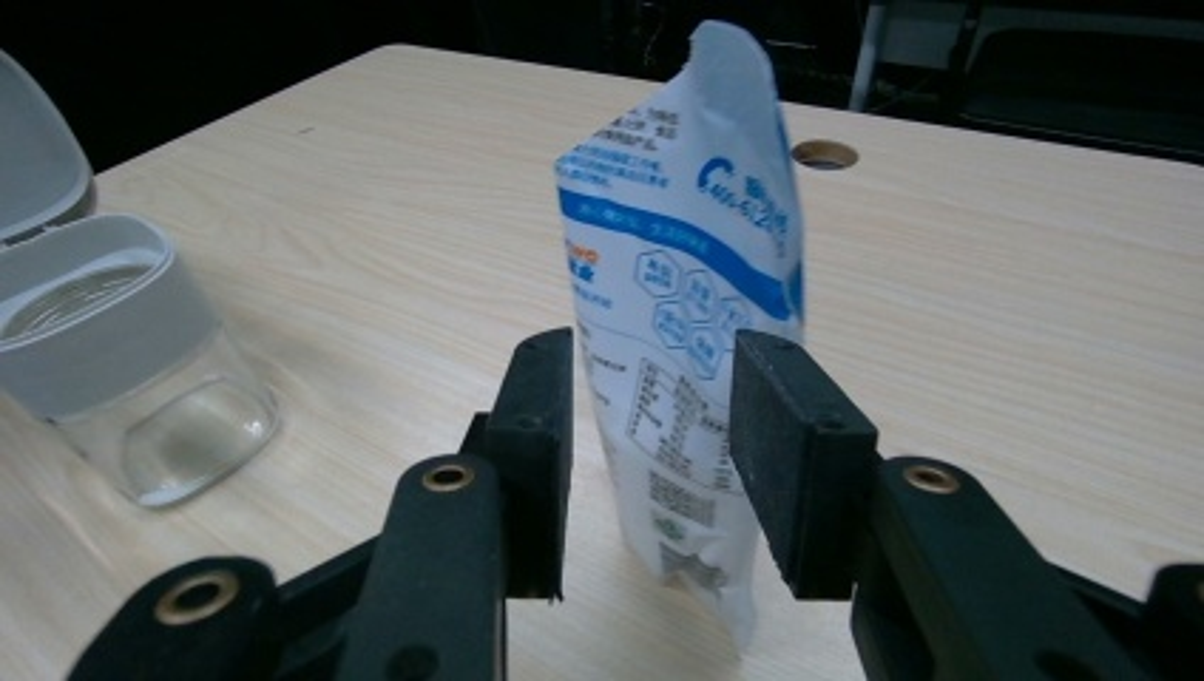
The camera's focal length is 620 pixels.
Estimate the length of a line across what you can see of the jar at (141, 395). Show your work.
Real size ≈ 12.5 cm
Edges: (34, 238), (205, 489)
Size in pixels = √((205 − 34)² + (489 − 238)²) = 304 px
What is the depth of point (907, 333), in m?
0.323
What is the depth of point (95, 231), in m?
0.263
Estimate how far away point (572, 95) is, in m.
0.583
